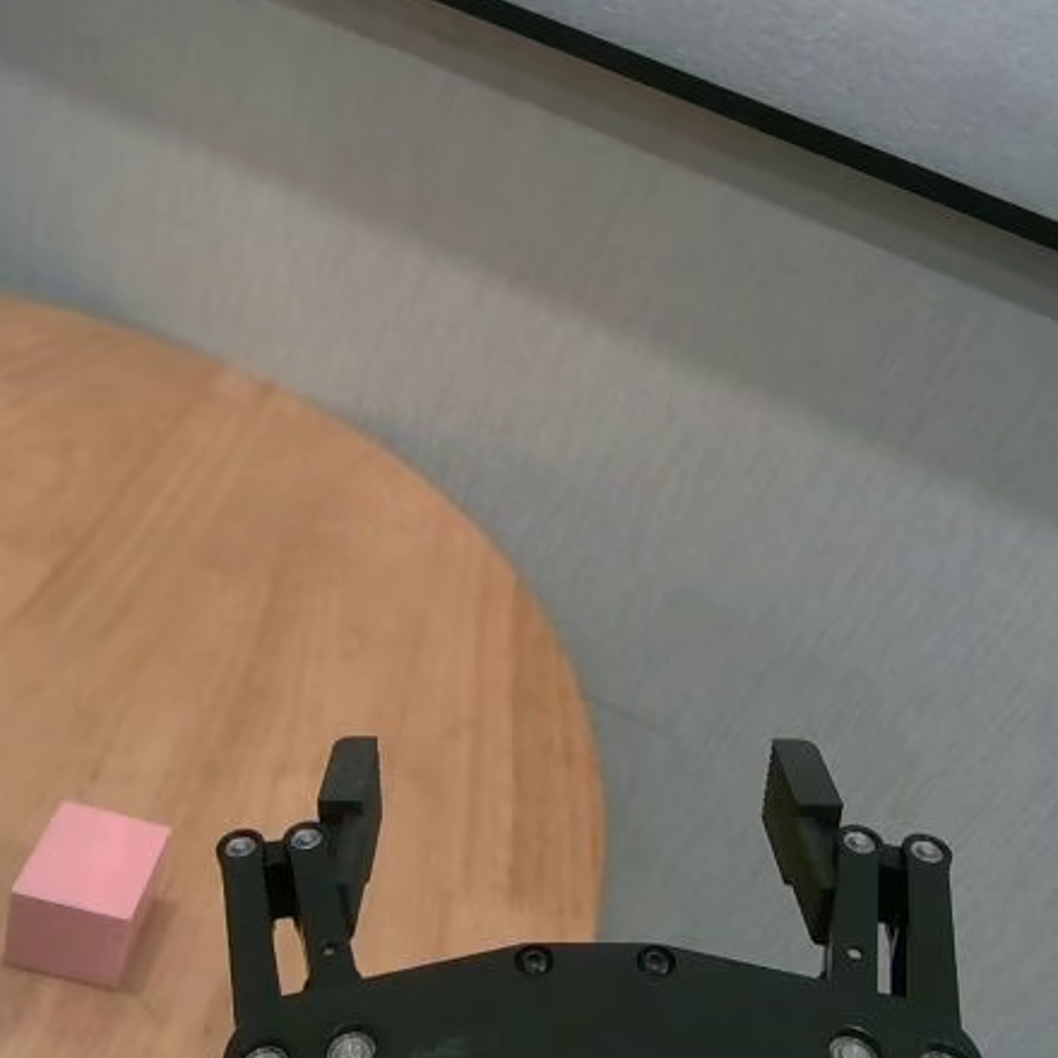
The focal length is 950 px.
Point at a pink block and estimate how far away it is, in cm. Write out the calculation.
Position in the image: (82, 888)
Opposite edges: (19, 875), (146, 912)
Span in the image = √((146 - 19)² + (912 - 875)²) = 132 px
True span ≈ 3.2 cm
Depth = focal length · true span / span in the image = 950 · 3.2 / 132 = 23.0 cm
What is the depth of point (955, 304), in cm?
47.5
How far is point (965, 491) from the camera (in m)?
0.508
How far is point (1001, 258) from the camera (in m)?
0.461
